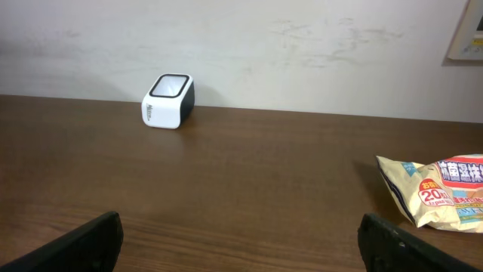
In which direction and by how much should the end effector translate sideways to align with the snack packet near (x=436, y=189)? [cm] Use a full sentence.
=> To be in line with the snack packet near (x=436, y=189), the fingertips should slide 23.8 cm right.
Along the gripper's forward direction, how far do the fingertips have left to the snack packet near (x=436, y=189)? [cm] Use a full sentence.
=> Along where the gripper points, the separation between its tips and the snack packet near (x=436, y=189) is 17.0 cm.
